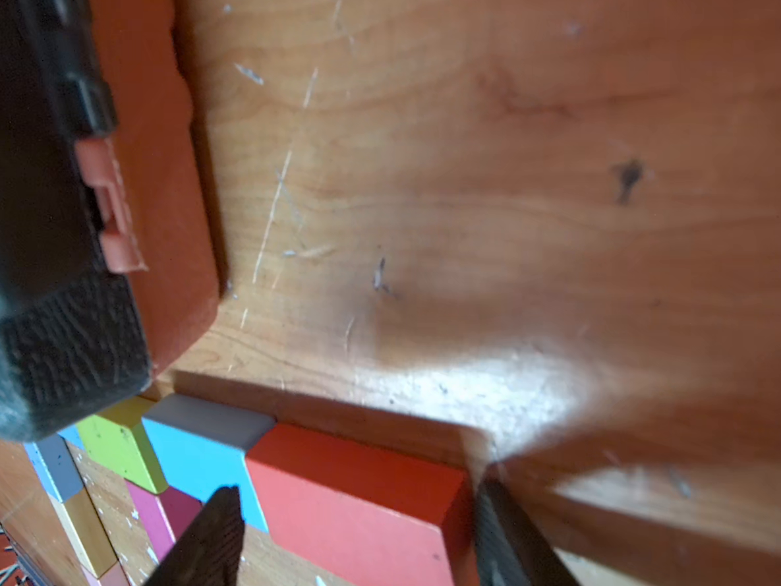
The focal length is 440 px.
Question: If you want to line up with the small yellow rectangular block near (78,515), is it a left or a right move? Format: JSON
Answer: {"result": "left"}

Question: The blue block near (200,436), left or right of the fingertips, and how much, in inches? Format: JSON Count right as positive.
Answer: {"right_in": -2.0}

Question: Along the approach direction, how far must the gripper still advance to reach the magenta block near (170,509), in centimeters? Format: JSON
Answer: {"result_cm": 5.5}

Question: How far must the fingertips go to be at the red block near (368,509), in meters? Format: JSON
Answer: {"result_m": 0.003}

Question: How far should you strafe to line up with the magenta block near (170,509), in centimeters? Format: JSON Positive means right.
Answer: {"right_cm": -7.8}

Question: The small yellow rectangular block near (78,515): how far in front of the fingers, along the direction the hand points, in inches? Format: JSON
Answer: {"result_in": 5.1}

